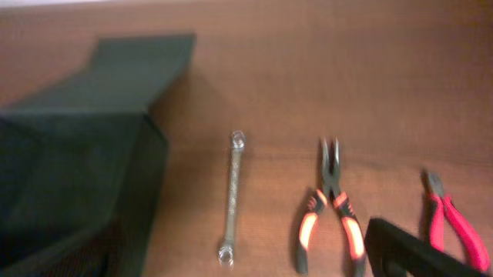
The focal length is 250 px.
Compared to the pliers at [331, 192], does the wrench at [226, 250] lie to the left or the right in this wrist-camera image? Return JSON.
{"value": "left"}
Toward the pliers at [331, 192] in the image: is the wrench at [226, 250] moved up or down? Return JSON.
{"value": "up"}
